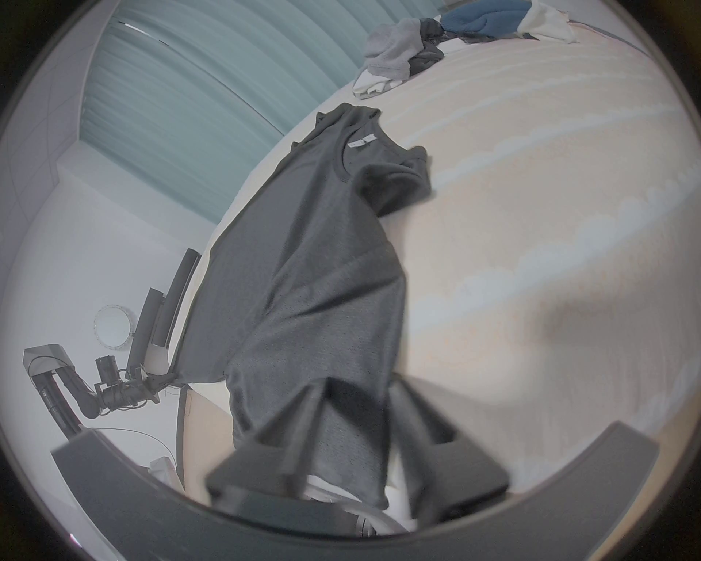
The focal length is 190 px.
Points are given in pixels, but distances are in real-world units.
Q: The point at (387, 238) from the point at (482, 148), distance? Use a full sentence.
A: The direct distance between the point at (387, 238) and the point at (482, 148) works out to 9.3 centimeters.
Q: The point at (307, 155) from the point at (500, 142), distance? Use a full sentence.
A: The direct distance between the point at (307, 155) and the point at (500, 142) works out to 33.0 centimeters.
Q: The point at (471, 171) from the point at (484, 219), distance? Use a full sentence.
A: The direct distance between the point at (471, 171) and the point at (484, 219) works out to 4.0 centimeters.
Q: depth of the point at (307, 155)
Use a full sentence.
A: The range from the camera to the point at (307, 155) is 31.7 centimeters.
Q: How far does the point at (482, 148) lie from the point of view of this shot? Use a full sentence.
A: As far as I can tell, the point at (482, 148) is 9.3 centimeters from the camera.
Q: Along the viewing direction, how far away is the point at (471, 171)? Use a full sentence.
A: The image puts the point at (471, 171) at a depth of 9.3 centimeters.
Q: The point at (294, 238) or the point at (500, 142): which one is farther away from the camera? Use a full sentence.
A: Comparing the point at (500, 142) and the point at (294, 238), the more distant object is the point at (294, 238).
